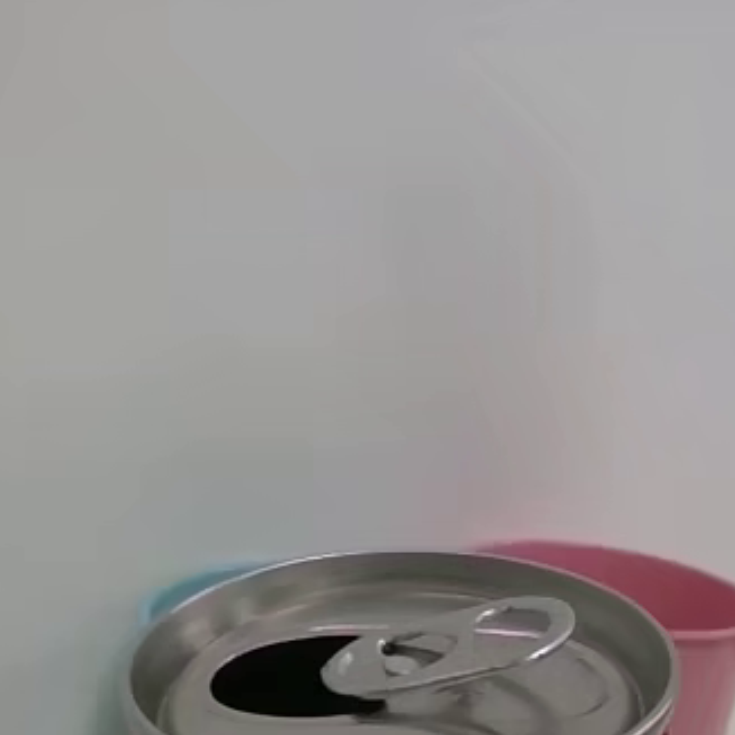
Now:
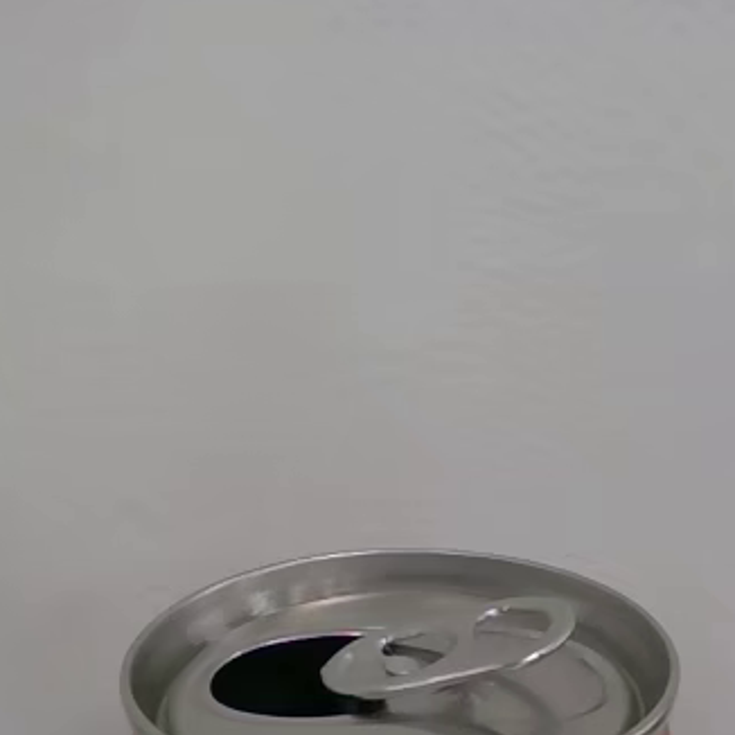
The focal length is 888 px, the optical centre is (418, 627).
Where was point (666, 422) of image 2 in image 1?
[448, 236]
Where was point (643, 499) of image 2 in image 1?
[439, 274]
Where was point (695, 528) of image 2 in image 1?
[467, 295]
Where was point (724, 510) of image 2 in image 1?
[482, 288]
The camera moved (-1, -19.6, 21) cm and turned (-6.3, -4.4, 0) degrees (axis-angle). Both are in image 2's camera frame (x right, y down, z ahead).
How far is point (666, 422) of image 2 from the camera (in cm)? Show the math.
Same point in image 1: (448, 236)
Lens distortion: small
Corrected for the turn = (448, 236) rotated by (6.3, 4.4, 0) degrees = (520, 110)
Shift in y = 110 - 422 = -312 px
Pixels from centre = 110 - 627 = -517 px
Depth = (focal length * move down - pixels from centre * move ahead) / shift = (888 * (-19.6) - (-517) * 21) / (-312) = (-17404.8 - (-10857)) / (-312) = -6547.8 / (-312) = 21.0 cm
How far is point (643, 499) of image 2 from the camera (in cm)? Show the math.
Same point in image 1: (439, 274)
Lens distortion: small
Corrected for the turn = (439, 274) rotated by (6.3, 4.4, 0) degrees = (510, 153)
Shift in y = 153 - 499 = -346 px
Pixels from centre = 153 - 627 = -474 px
Depth = (focal length * move down - pixels from centre * move ahead) / shift = (888 * (-19.6) - (-474) * 21) / (-346) = (-17404.8 - (-9954)) / (-346) = -7450.8 / (-346) = 21.5 cm
